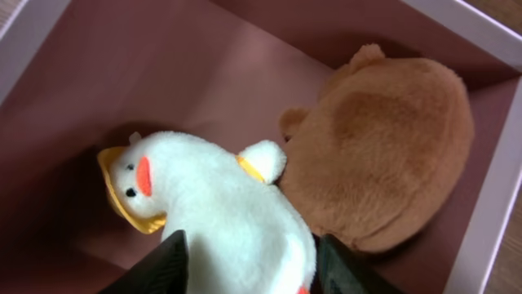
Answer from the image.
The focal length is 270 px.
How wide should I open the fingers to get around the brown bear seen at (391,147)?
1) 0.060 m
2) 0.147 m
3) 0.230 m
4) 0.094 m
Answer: 4) 0.094 m
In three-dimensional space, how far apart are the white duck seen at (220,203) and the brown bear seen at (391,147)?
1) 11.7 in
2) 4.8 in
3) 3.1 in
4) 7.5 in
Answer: 3) 3.1 in
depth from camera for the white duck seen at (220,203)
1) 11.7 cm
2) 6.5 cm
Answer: 1) 11.7 cm
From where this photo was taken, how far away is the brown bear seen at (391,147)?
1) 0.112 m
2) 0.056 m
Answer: 1) 0.112 m
